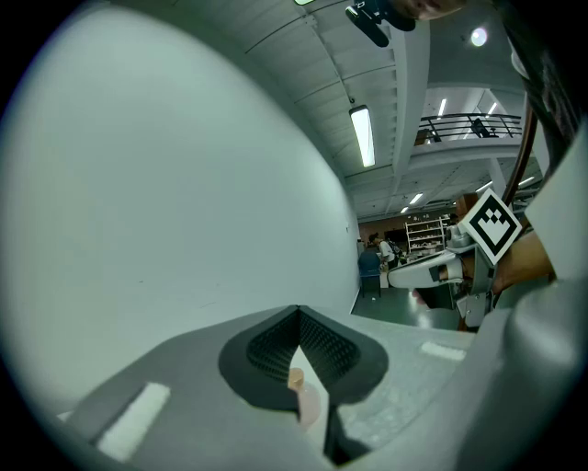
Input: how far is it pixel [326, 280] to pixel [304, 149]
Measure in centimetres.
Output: The real-world distance between pixel [326, 280] and pixel [304, 149] is approximately 112.4 cm.
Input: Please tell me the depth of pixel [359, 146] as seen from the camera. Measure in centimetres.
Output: Pixel [359, 146] sits 142.1 cm from the camera.
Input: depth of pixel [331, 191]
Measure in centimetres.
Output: Seen from the camera, pixel [331, 191] lies at a depth of 158.8 cm.
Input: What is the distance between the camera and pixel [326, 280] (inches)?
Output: The depth of pixel [326, 280] is 41.3 in.
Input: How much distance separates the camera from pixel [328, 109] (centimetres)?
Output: Pixel [328, 109] lies at roughly 123.8 cm from the camera.
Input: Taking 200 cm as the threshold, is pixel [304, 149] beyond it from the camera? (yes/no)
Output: No.
